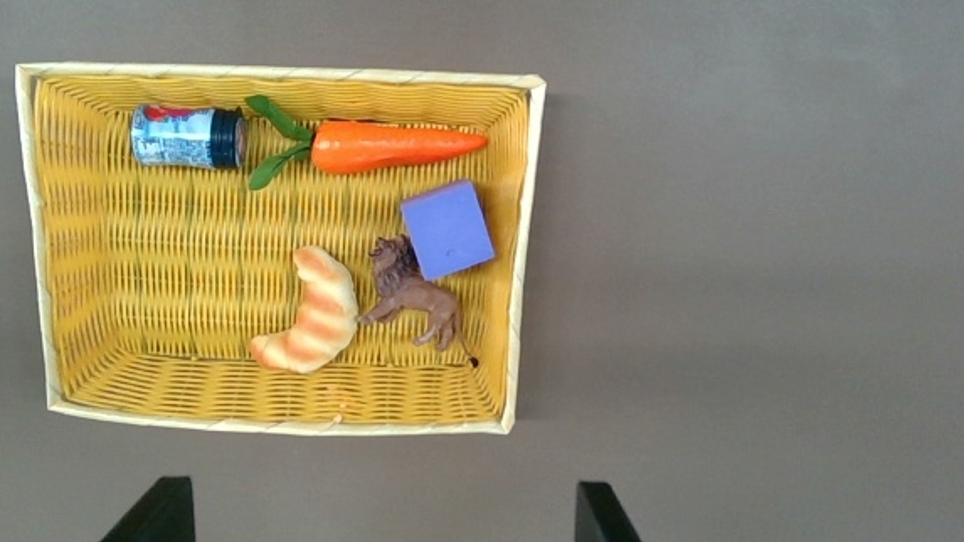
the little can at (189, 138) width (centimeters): 4.5
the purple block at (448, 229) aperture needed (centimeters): 6.0
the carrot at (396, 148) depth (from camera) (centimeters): 52.4
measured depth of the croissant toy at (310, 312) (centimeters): 54.7
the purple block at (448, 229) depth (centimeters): 50.8
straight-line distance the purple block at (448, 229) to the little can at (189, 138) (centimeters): 21.1
